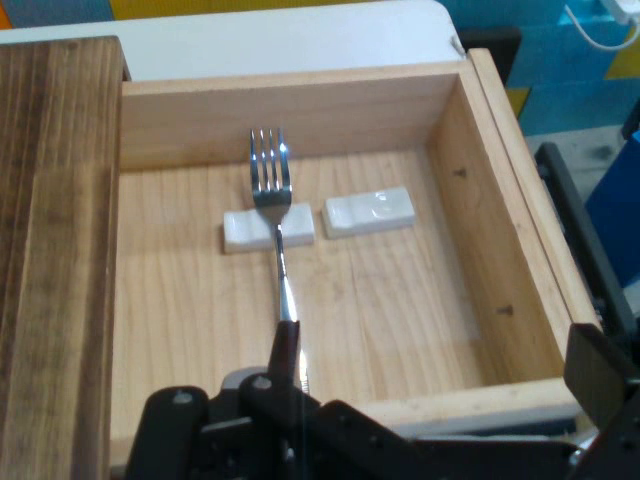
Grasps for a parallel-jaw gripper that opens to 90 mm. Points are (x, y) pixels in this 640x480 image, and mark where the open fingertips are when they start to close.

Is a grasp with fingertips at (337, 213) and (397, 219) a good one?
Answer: No

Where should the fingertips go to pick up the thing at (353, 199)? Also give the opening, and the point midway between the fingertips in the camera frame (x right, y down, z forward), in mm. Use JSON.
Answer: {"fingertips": [[359, 192], [375, 242]], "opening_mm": 53, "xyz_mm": [40, -20, 523]}

